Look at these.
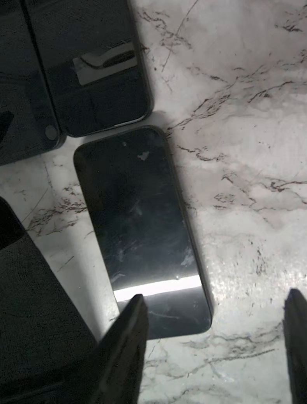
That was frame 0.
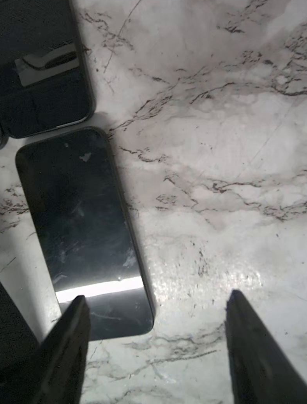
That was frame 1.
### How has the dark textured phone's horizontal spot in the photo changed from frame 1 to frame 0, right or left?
right

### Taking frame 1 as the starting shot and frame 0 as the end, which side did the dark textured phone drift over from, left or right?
left

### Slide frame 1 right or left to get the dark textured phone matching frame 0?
right

